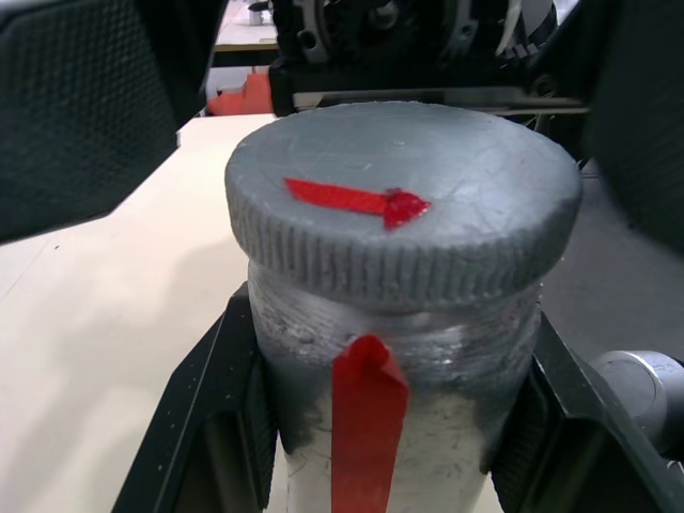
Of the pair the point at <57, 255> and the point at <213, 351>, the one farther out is the point at <57, 255>.
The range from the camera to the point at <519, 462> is 0.07 meters.
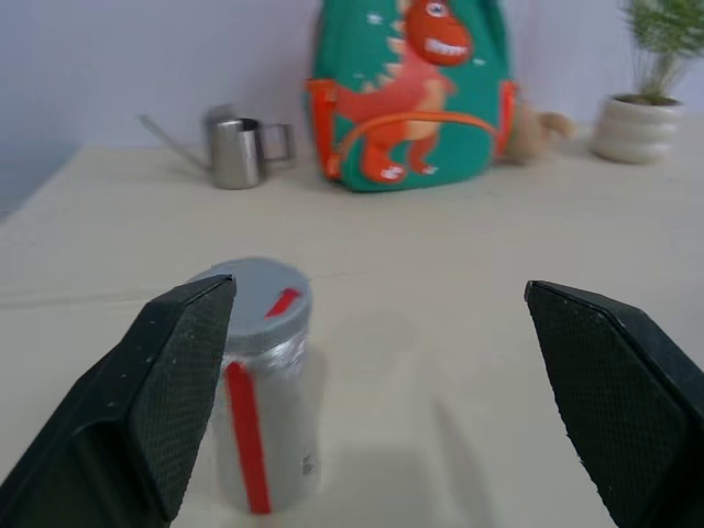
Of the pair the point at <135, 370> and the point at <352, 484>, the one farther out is the point at <352, 484>.
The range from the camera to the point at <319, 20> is 0.46 meters.
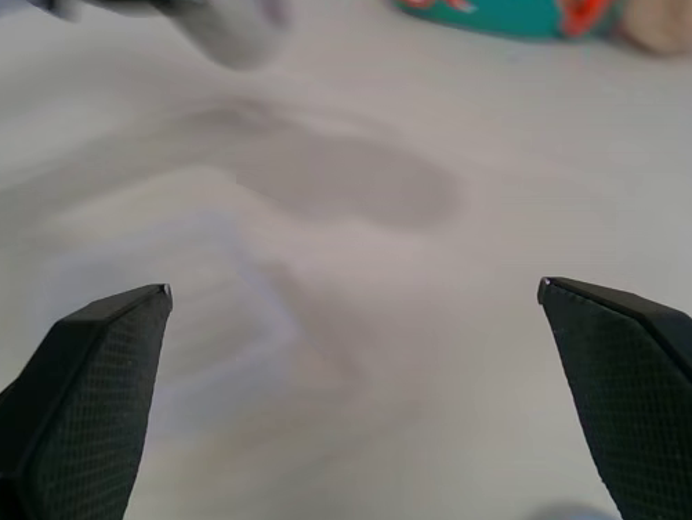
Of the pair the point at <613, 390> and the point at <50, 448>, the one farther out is the point at <613, 390>.
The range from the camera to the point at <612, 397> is 0.08 meters.
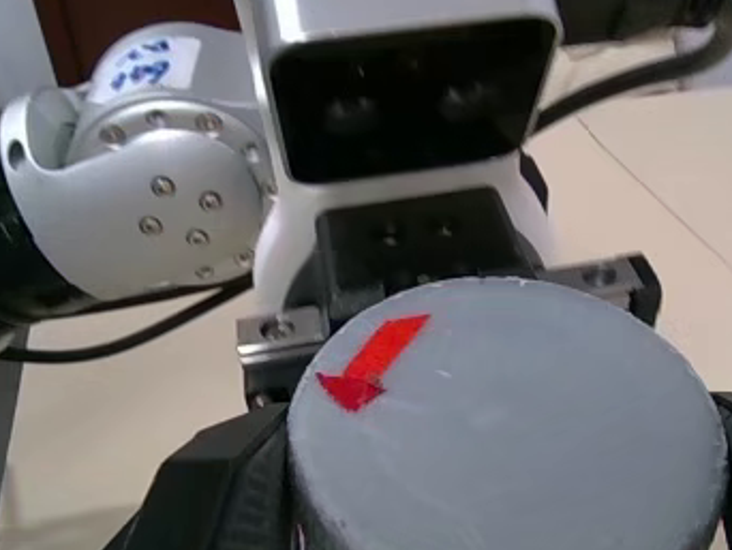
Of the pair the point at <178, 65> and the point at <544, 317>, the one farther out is the point at <178, 65>.
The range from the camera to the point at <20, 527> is 0.35 meters.
